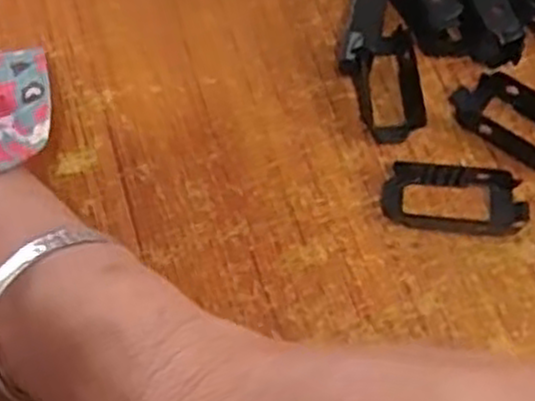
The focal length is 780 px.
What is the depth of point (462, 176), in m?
0.282
